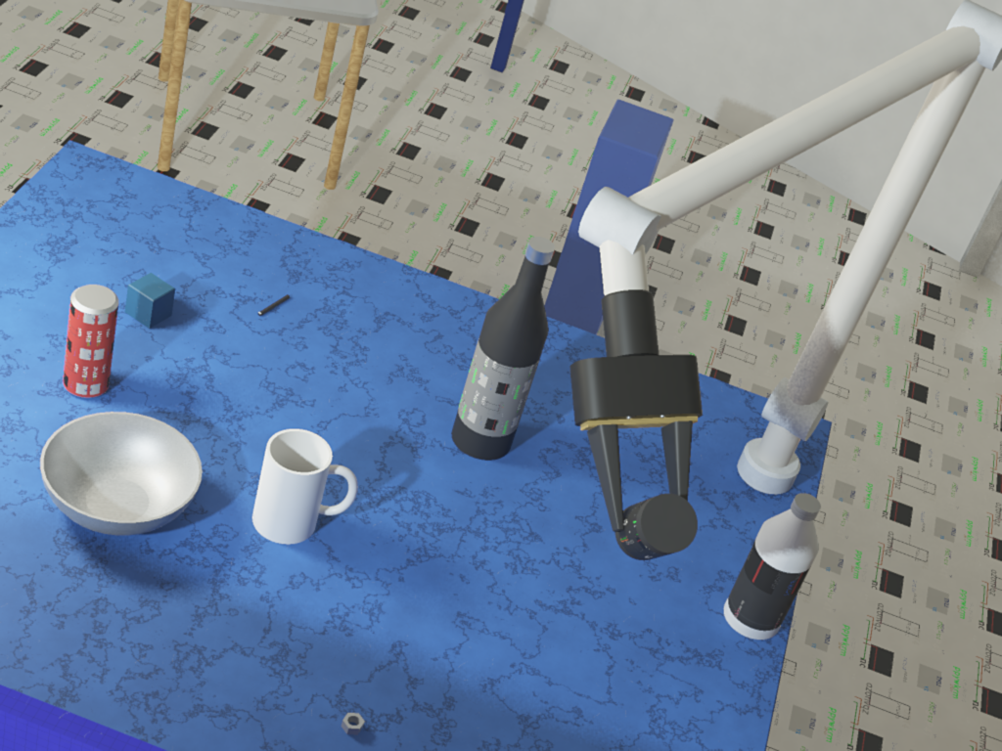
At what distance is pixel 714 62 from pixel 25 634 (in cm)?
320.3

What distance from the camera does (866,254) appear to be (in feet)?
6.455

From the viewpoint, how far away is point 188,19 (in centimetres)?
360.1

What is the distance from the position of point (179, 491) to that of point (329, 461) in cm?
17.6

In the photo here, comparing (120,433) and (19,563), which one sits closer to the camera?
(19,563)

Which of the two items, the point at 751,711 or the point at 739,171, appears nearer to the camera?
the point at 739,171

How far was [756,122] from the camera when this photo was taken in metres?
4.534

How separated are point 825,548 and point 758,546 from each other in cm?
155.4

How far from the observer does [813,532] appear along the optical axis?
1.871 m

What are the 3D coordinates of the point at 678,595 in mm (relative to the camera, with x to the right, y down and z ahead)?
(206, 254, 1973)

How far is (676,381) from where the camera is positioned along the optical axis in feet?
5.376

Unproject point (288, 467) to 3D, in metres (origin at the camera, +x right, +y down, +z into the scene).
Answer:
(-0.238, 0.103, 1.906)

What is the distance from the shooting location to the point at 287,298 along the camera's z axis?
7.259ft

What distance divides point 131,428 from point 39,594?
23.6 centimetres

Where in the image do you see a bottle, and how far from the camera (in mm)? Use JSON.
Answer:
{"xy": [658, 527], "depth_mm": 1575}

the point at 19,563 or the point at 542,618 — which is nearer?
the point at 19,563

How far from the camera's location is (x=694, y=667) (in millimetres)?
1892

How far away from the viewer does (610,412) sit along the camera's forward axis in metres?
1.616
